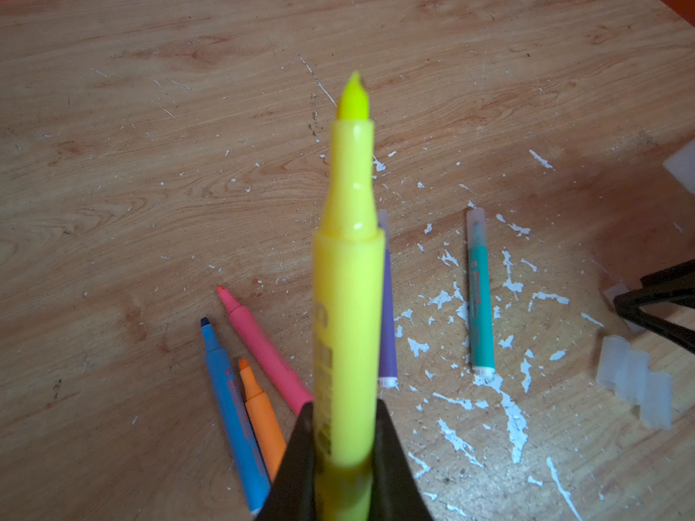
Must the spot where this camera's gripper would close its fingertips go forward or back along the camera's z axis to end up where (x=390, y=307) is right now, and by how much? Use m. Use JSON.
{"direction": "forward", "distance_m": 0.134}

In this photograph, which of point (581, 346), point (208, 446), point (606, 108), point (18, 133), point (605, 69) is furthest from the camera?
point (605, 69)

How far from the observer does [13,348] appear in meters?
0.204

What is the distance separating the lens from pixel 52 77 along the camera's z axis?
293mm

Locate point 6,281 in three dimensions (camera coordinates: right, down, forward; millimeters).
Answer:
(-265, 15, 219)

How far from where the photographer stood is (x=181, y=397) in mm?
203

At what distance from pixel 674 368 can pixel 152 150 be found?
1.593 ft

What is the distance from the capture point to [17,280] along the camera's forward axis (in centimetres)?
22.0

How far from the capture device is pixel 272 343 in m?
0.217

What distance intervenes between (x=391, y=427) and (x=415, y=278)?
6.84 inches

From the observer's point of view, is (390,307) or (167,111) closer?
(390,307)

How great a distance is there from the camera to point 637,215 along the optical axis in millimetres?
297

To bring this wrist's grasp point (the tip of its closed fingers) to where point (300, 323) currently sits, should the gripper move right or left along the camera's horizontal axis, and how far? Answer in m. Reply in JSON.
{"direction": "left", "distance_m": 0.033}

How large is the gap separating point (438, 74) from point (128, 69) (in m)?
0.352

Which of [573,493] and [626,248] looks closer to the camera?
[573,493]

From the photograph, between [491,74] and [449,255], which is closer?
[449,255]

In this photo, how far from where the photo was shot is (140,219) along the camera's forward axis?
9.73 inches

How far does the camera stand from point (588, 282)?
26.6 cm

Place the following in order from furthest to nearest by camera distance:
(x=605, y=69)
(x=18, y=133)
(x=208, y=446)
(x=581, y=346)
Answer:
(x=605, y=69)
(x=18, y=133)
(x=581, y=346)
(x=208, y=446)

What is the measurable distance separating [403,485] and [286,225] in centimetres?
21.5

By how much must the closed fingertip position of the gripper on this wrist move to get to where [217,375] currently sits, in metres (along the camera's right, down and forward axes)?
(-0.085, 0.025, 0.103)

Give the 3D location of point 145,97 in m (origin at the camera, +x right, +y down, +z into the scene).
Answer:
(-0.213, -0.161, 0.295)

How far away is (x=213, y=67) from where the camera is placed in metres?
0.319

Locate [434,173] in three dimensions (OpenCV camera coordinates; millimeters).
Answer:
(86, -82, 294)

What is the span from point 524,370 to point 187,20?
1.642ft

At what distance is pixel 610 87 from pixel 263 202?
44.1cm

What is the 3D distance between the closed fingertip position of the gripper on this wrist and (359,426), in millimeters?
30
